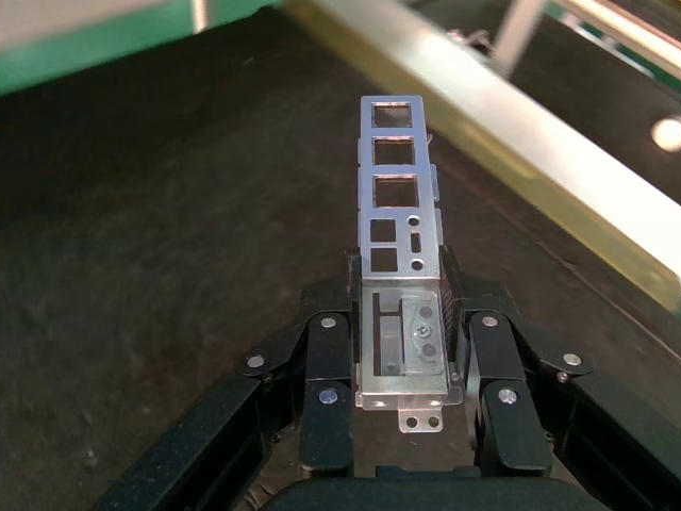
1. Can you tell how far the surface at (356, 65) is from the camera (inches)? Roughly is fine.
15in
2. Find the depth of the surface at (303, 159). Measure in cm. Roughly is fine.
31cm
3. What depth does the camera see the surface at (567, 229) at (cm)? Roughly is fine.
33cm
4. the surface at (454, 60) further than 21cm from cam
yes
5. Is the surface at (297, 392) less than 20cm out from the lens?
yes
